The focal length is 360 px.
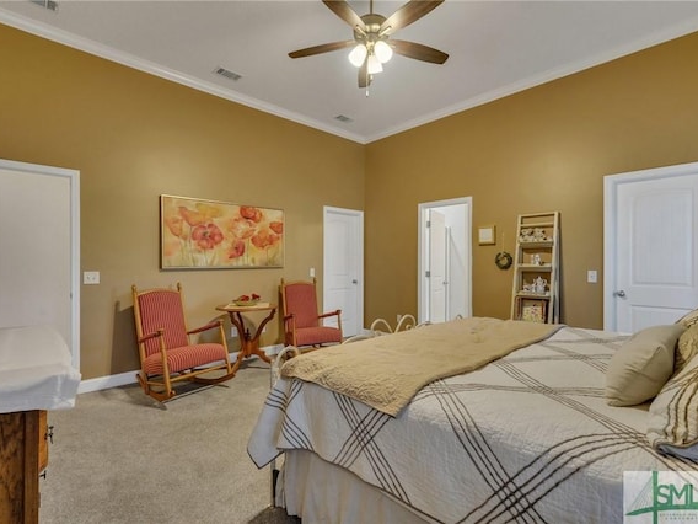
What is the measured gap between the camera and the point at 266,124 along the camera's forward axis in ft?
15.5

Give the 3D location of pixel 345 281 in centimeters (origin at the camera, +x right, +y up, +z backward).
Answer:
(-4, -31, -574)

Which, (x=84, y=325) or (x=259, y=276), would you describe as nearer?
(x=84, y=325)

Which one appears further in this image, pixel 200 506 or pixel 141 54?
pixel 141 54

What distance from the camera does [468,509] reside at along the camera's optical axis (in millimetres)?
1026

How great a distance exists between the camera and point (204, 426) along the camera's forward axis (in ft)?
8.94

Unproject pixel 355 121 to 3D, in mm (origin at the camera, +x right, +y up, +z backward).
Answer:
(106, 2044, -5210)

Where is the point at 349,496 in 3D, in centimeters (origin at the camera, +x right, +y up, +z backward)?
(0, -92, -141)

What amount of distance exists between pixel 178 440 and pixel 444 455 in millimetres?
2127

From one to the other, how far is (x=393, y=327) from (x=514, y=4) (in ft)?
13.6

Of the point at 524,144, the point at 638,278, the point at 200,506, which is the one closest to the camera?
the point at 200,506

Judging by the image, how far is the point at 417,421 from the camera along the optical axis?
1.19 metres

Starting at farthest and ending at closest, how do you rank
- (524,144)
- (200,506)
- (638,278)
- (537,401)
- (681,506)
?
1. (524,144)
2. (638,278)
3. (200,506)
4. (537,401)
5. (681,506)

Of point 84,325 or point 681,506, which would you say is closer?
point 681,506

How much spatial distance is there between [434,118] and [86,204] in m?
4.21

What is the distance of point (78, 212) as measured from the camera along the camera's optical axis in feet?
11.0

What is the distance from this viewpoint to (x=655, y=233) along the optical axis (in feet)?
10.7

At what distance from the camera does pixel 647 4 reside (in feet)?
9.21

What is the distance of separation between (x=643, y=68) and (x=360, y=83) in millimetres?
2663

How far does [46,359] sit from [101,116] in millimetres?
3482

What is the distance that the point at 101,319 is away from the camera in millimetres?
3522

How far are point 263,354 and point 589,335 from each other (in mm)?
3200

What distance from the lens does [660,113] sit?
320 cm
